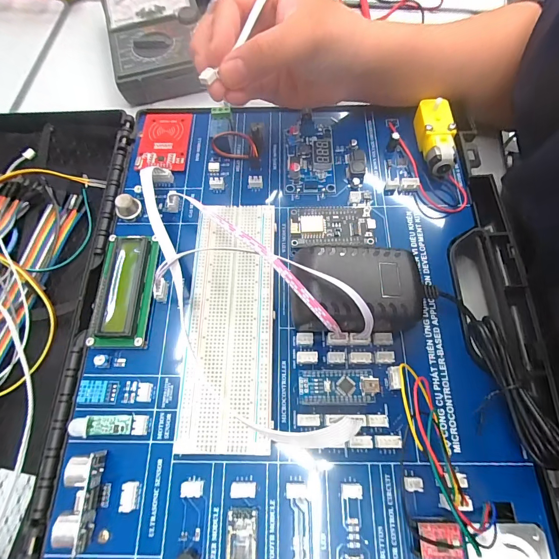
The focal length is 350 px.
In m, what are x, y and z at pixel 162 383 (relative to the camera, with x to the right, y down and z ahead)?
(-0.073, 0.065, 0.218)

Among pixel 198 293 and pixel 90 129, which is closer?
pixel 198 293

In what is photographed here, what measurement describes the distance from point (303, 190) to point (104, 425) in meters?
0.207

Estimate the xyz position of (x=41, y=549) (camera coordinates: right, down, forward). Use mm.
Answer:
(-127, 144, 185)

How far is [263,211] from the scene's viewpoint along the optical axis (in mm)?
256

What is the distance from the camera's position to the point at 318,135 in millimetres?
289

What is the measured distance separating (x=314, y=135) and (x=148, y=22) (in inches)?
8.83

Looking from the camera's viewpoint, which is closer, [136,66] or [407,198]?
[407,198]

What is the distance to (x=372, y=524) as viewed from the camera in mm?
190

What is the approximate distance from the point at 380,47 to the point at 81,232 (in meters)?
0.268

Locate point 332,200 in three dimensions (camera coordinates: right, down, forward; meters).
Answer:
(0.041, -0.061, 0.267)

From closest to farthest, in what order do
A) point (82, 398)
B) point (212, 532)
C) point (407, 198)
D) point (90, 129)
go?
point (212, 532)
point (82, 398)
point (407, 198)
point (90, 129)

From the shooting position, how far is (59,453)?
7.93 inches

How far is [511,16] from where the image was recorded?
0.897ft

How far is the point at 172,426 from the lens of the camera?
0.209 metres

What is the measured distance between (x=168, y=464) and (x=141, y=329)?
0.082 metres

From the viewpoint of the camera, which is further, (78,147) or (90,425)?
(78,147)

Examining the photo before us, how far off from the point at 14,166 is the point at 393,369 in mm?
333

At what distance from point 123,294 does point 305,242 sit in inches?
4.97

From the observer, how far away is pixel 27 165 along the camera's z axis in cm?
29.0

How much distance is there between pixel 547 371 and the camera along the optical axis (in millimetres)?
212

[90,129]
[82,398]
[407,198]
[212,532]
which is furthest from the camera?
[90,129]

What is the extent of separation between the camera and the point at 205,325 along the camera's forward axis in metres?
0.223
